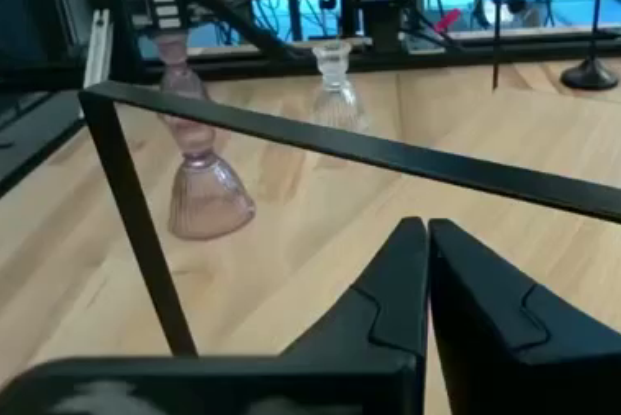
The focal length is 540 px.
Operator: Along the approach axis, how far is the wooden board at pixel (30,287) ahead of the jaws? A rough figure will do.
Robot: Approx. 22cm
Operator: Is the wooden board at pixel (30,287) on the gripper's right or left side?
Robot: Left
